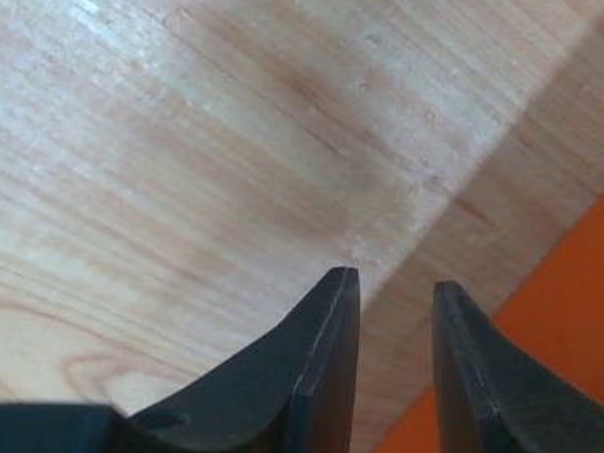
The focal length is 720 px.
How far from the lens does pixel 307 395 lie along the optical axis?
85 millimetres

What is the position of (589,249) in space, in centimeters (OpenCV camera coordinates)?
(6.5, 0.5, 15.5)

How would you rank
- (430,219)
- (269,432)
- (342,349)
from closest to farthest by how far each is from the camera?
(269,432), (342,349), (430,219)

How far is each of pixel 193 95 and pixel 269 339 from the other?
61mm

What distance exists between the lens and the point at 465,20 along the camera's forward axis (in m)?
0.14

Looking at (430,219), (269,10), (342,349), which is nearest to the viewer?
(342,349)

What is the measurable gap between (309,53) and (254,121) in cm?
1.8

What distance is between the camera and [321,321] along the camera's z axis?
11.3 cm

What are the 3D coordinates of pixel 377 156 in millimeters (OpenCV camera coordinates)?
(17, -15, 155)

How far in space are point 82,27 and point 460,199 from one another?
3.39 inches

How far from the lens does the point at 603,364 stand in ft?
0.44

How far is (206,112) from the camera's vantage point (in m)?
0.15

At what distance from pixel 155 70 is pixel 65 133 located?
2.2 cm

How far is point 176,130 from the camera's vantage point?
0.15 metres

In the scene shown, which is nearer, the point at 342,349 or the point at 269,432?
the point at 269,432

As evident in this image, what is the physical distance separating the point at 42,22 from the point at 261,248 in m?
0.06

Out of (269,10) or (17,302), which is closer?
(269,10)

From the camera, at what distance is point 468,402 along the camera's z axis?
0.08 meters

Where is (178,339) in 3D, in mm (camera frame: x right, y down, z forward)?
(-28, 26, 169)

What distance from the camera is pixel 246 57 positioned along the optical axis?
0.14m

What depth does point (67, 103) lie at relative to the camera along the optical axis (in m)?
0.14

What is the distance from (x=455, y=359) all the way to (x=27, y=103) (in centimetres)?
9.7

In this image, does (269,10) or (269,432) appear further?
(269,10)
